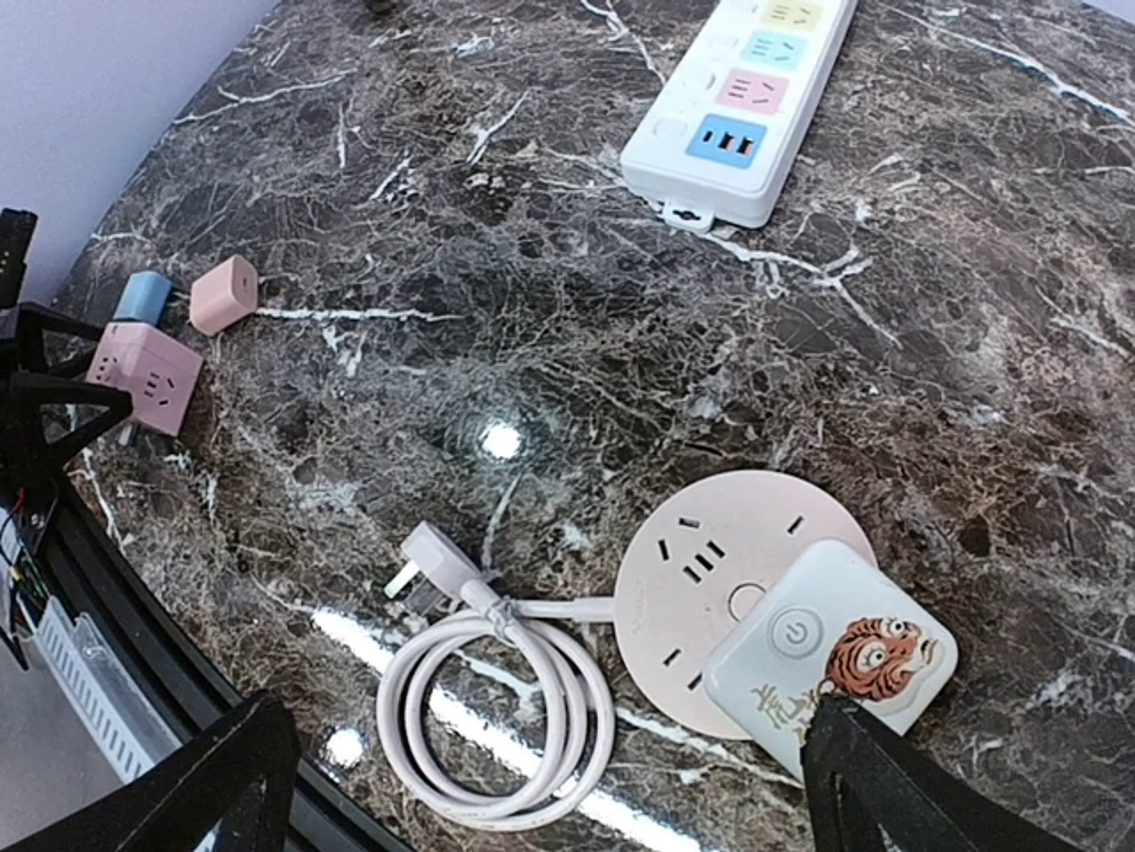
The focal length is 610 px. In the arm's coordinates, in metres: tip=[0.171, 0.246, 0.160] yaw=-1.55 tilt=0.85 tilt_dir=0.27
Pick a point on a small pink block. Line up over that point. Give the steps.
Small pink block: pixel (222, 297)
Spot straight below the gripper: (648, 688)
Error right in the picture: about -0.261 m
Error up in the picture: about 0.222 m
Picture right, in the arm's axes = (cos(yaw), sin(yaw)) = (cos(-1.55), sin(-1.55)) = (0.021, -1.000)
Picture up, in the arm's axes = (-sin(yaw), cos(yaw)) = (1.000, 0.021)
Move = error right * picture right + error up * picture up = -0.261 * (0.021, -1.000) + 0.222 * (1.000, 0.021) = (0.217, 0.266) m
New position = tip + move = (0.171, 0.246) + (0.217, 0.266) = (0.388, 0.512) m
Length of the move = sqrt(0.217^2 + 0.266^2) = 0.343 m
Already lined up (within 0.02 m)? 0.343 >= 0.02, so no
